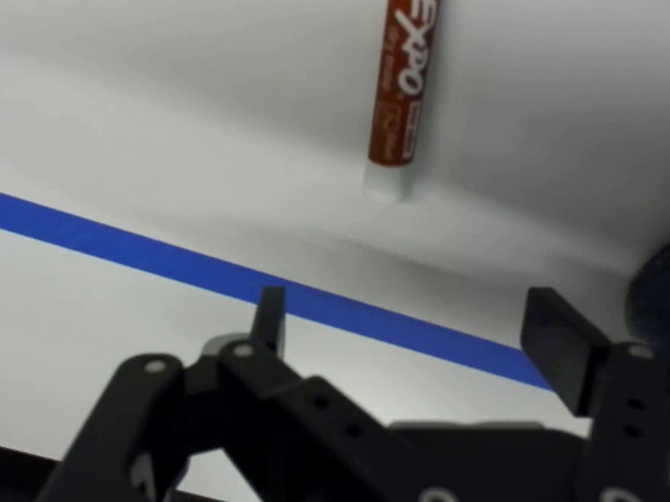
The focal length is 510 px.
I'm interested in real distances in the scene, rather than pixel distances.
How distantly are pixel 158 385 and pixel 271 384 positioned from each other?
0.075 feet

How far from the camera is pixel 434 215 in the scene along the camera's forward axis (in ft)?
0.723

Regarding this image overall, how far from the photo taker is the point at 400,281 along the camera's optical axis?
0.245 meters

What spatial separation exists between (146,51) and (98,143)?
0.048m

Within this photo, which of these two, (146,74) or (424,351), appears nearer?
(146,74)

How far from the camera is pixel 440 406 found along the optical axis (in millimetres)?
304

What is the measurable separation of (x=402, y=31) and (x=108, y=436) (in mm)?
144

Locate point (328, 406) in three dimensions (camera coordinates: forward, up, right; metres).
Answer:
(0.091, -0.028, -0.001)

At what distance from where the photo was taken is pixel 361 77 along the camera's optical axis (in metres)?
0.184

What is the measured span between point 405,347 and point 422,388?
0.119 ft

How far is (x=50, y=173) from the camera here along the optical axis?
8.63 inches

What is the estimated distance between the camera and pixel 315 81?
0.186 metres

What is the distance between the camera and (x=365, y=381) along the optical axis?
29.5 cm

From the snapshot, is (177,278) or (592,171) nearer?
(592,171)

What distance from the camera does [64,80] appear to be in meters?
0.192

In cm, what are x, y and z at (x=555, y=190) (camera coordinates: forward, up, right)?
(20.9, 2.4, 8.7)

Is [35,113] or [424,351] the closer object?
[35,113]
